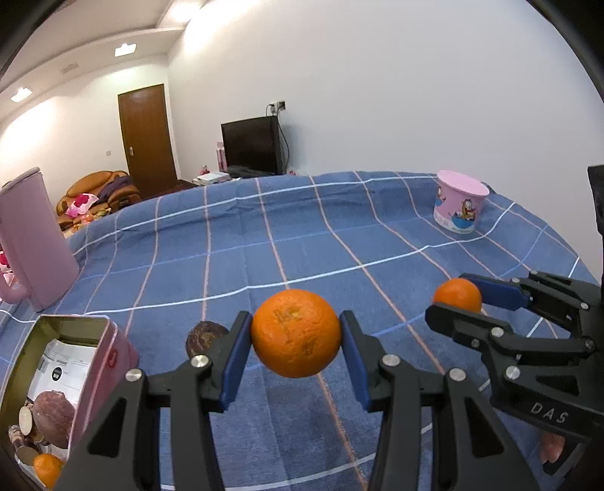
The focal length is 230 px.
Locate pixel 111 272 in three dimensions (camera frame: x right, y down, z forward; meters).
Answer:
(-0.283, 0.021, 0.271)

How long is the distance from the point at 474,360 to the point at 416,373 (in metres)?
0.136

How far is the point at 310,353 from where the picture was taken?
9.6 cm

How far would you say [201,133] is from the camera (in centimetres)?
250.1

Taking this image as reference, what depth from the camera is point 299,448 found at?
107mm

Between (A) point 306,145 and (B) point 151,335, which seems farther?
(A) point 306,145

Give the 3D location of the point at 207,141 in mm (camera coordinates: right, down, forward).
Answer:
(-1097, -1452, 2467)

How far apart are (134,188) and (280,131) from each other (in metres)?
2.357

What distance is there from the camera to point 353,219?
0.359 metres

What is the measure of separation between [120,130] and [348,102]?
12.438 ft

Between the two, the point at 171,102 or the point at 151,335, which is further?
the point at 171,102

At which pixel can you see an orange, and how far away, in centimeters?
(296, 332), 9.8 centimeters

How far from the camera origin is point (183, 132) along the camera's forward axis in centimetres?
293.5

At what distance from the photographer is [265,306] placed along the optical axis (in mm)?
113

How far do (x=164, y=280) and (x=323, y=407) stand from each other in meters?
0.230

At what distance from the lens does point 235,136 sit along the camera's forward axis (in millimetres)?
1696

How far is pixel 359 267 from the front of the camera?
256 millimetres

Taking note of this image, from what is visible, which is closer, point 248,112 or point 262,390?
point 262,390
